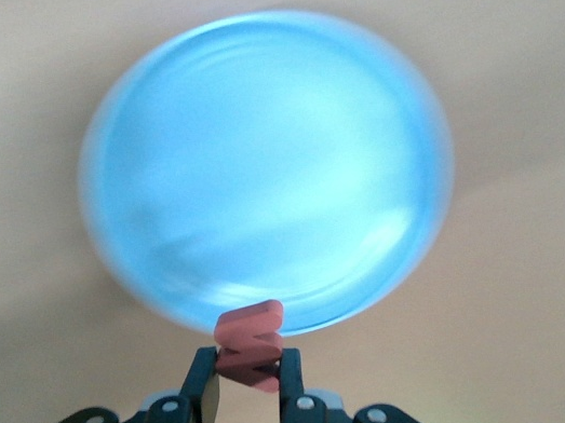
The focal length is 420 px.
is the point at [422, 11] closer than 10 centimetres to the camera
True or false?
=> False.
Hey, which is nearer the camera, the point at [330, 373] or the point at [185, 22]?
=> The point at [185, 22].
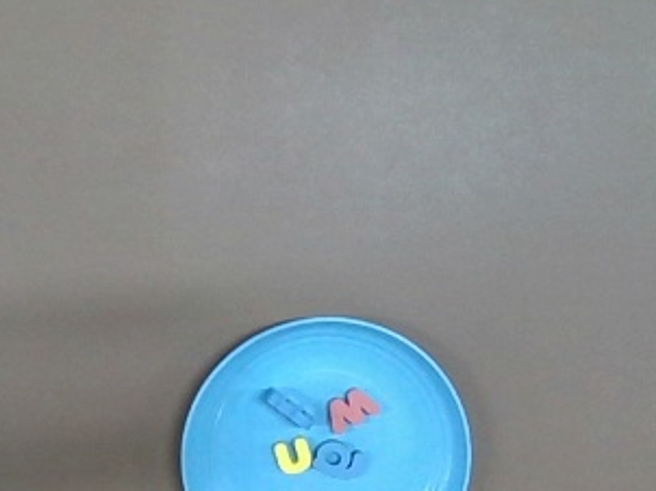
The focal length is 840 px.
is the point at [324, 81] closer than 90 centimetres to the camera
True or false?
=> True.
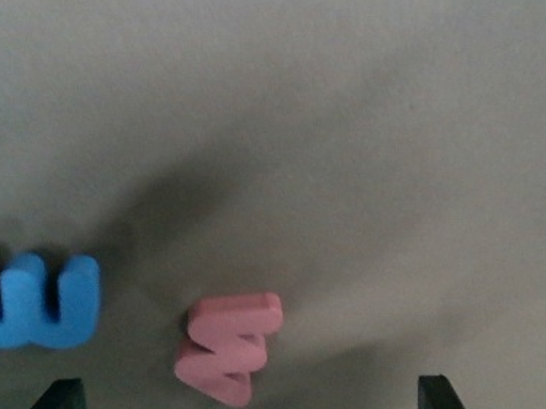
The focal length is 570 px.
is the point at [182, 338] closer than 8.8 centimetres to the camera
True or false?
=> False.
